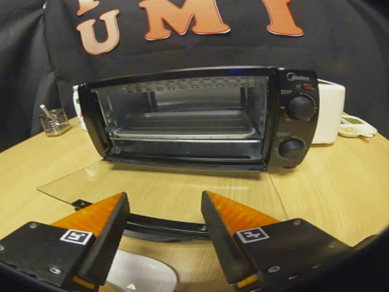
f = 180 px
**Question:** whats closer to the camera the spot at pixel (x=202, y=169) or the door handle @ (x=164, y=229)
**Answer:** door handle @ (x=164, y=229)

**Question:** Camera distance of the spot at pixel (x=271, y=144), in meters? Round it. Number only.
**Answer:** 0.25

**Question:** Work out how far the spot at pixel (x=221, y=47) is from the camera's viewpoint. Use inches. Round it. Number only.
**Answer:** 26

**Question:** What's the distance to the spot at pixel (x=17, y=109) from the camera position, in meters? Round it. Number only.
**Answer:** 0.66

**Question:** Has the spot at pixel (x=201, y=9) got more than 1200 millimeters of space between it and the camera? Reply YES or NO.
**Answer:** NO.

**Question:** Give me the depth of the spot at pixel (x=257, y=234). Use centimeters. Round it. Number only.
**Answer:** 8

